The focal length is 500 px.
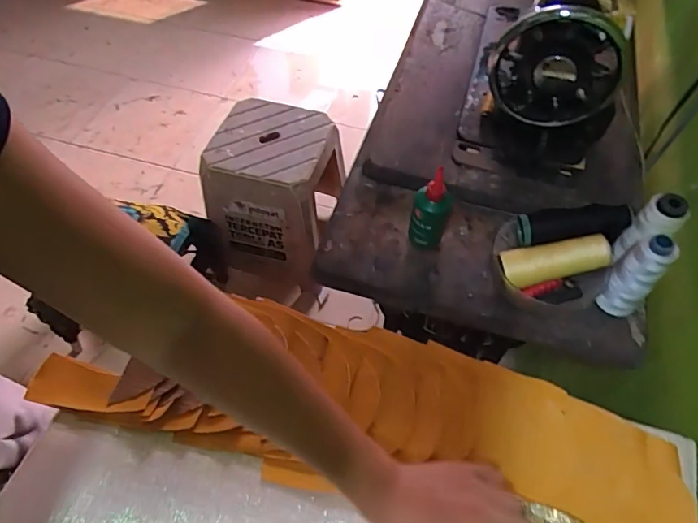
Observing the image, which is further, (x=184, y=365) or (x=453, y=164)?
(x=453, y=164)

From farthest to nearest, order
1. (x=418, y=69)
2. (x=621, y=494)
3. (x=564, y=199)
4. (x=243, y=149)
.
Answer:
1. (x=243, y=149)
2. (x=418, y=69)
3. (x=564, y=199)
4. (x=621, y=494)

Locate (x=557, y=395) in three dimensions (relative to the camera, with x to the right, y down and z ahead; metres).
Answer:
(0.204, 0.131, 0.488)

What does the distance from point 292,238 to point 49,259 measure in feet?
3.334

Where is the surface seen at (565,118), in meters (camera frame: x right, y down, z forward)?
(0.256, -0.170, 0.589)

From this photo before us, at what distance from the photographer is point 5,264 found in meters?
0.266

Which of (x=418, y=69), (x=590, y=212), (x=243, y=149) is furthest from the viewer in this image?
(x=243, y=149)

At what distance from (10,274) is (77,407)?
0.923 ft

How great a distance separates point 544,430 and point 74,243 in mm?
429

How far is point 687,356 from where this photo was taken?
0.565m

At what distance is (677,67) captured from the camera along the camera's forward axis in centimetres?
84.3

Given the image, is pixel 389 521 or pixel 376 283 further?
pixel 376 283

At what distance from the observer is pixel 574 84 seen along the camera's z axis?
0.557m

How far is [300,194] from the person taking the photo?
1159 millimetres

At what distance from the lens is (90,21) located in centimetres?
232.8

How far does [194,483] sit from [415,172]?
1.484ft

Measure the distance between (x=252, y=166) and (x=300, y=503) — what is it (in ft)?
2.903

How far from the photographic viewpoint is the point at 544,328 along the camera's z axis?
565 millimetres

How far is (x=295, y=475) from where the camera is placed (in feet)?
1.518

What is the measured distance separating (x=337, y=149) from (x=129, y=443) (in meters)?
0.971

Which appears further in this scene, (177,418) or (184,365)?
(177,418)

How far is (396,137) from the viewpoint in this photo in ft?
2.373

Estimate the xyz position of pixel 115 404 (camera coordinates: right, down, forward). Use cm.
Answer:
(-23.1, 14.2, 49.4)
